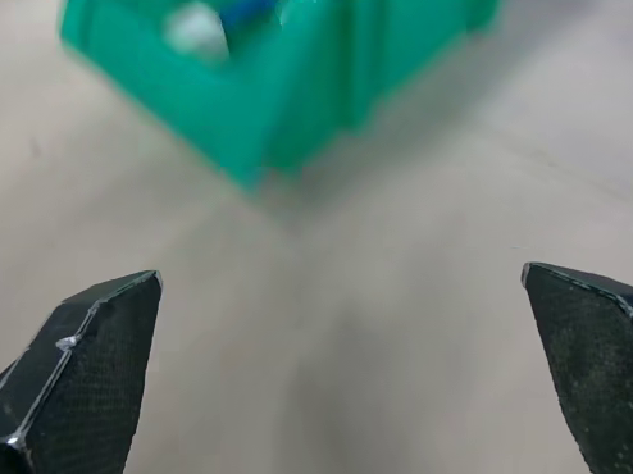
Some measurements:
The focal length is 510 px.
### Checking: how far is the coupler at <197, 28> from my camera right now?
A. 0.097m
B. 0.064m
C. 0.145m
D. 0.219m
D

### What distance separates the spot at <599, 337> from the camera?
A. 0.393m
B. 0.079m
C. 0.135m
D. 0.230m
B

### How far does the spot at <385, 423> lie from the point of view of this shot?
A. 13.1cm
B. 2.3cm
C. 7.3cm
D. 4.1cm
A

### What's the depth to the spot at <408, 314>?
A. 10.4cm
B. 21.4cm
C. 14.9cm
C

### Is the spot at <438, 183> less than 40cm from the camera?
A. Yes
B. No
A

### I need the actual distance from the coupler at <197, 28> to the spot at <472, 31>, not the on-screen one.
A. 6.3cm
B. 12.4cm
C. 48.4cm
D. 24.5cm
B

